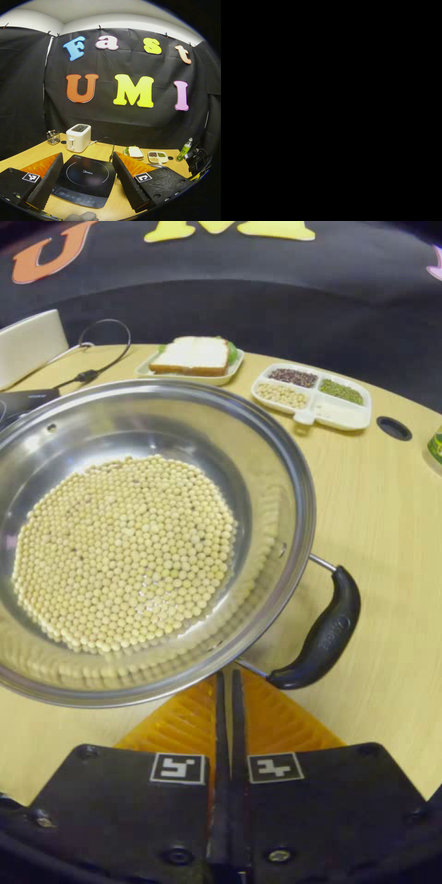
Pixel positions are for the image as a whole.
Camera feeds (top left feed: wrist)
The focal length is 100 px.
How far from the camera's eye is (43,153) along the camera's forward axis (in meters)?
0.434

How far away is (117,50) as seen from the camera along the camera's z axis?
73.2cm

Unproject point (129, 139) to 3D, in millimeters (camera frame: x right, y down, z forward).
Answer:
(167, 276, 805)

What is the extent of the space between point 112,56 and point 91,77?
291 mm

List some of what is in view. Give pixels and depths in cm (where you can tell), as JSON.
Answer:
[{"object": "white toaster", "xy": [78, 137], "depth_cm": 52.2}, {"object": "sandwich", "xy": [135, 152], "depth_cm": 57.2}, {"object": "cooktop", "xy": [85, 179], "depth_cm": 28.7}, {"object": "wire holder", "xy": [53, 137]}]

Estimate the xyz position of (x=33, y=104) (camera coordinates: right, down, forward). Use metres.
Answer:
(-0.678, -0.066, 0.678)

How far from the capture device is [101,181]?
0.290m

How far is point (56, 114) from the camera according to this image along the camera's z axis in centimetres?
83.0

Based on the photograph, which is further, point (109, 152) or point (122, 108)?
point (122, 108)

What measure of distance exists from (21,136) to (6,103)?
36.0cm

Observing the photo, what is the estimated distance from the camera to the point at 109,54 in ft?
2.432

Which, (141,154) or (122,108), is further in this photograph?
(122,108)

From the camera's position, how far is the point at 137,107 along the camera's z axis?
2.549 feet

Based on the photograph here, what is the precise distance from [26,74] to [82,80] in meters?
0.523

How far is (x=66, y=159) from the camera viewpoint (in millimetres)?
443

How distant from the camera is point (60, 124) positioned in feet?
2.764

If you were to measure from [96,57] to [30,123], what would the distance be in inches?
36.05

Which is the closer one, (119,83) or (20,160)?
(20,160)
